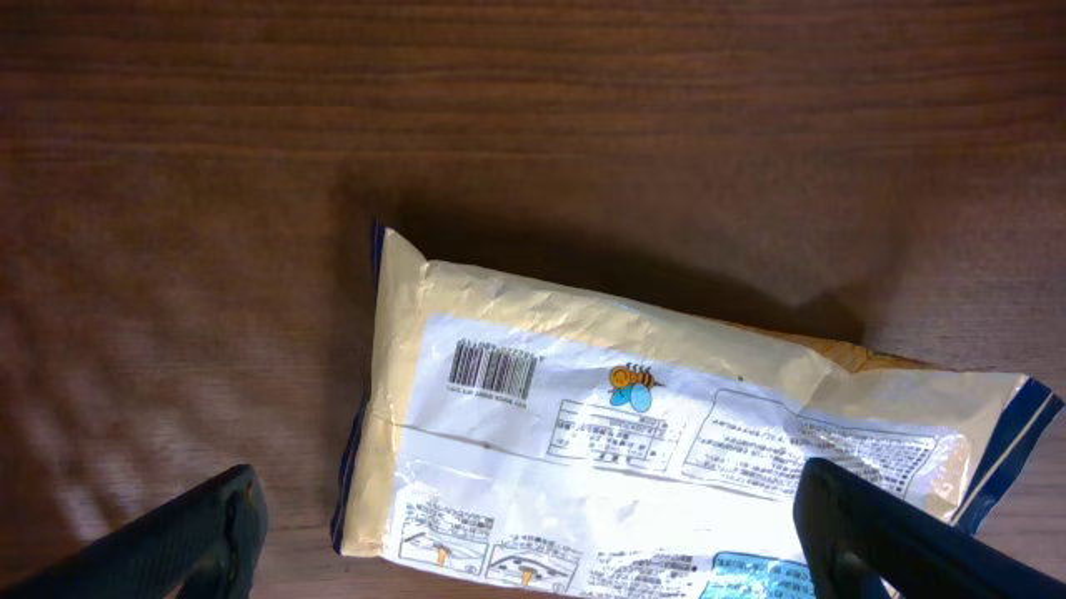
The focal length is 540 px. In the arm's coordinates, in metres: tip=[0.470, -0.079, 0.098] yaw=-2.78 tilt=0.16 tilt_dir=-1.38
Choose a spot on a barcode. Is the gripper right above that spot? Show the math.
Barcode: pixel (490, 366)
Going straight down, the gripper lands at: (526, 343)
Gap right in the image ≈ -0.011 m
Gap up in the image ≈ -0.007 m
Image right, in the arm's axes = (cos(yaw), sin(yaw)) = (cos(-2.78), sin(-2.78)) = (-0.935, -0.354)
Image up, in the arm's axes = (-sin(yaw), cos(yaw)) = (0.354, -0.935)
Move = gap right × image right + gap up × image up = -0.011 × (-0.935, -0.354) + (-0.007) × (0.354, -0.935) = (0.008, 0.010) m
New position = tip + move = (0.470, -0.079) + (0.008, 0.010) = (0.478, -0.069) m
Distance to move = √(0.008² + 0.010²) = 0.013 m
Lined up (within 0.02 m)? 0.013 < 0.02, so yes
